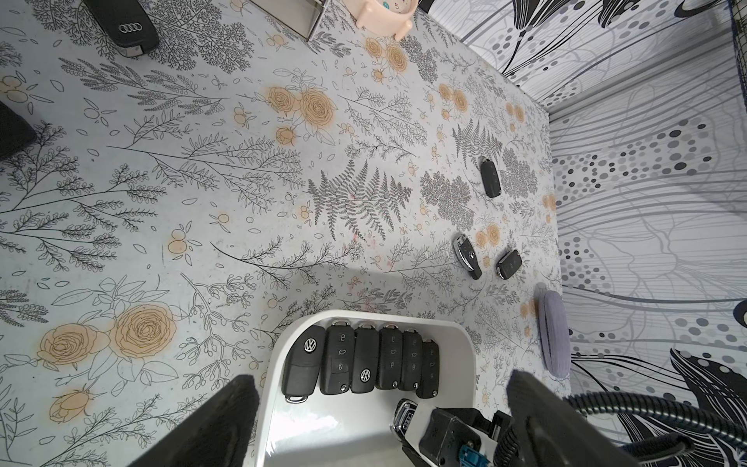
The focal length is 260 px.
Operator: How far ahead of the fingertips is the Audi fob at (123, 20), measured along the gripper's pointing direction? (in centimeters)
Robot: 19.6
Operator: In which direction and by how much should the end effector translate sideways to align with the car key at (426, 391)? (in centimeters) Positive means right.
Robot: 6.3
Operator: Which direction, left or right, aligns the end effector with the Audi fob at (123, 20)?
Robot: left
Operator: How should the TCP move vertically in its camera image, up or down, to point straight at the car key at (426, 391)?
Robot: down
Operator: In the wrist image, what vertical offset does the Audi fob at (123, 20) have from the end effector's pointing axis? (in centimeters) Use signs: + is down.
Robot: -13.7
